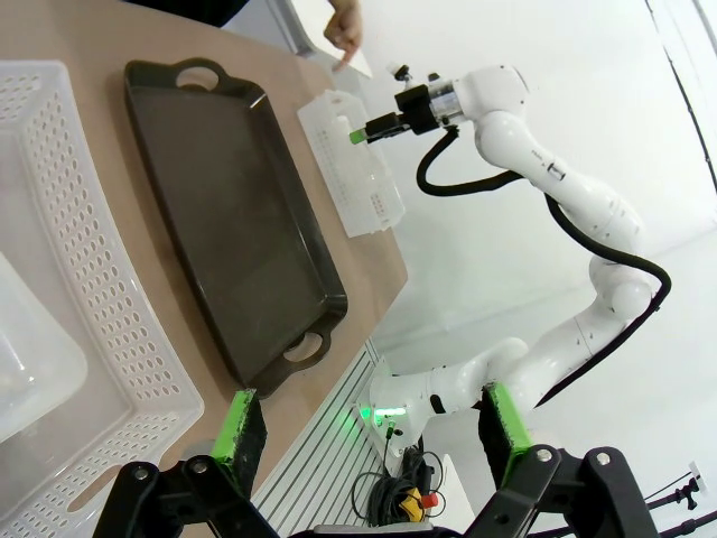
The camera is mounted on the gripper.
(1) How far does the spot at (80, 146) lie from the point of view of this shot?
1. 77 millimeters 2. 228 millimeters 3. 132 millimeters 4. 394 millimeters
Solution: 2
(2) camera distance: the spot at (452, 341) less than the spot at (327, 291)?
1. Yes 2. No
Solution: 2
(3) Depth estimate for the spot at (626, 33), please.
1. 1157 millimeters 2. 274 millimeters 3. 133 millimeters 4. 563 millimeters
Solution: 1
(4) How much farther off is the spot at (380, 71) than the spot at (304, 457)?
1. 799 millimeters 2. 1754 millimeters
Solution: 1
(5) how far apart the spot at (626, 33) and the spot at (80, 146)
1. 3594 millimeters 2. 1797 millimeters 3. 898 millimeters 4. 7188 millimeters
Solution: 2
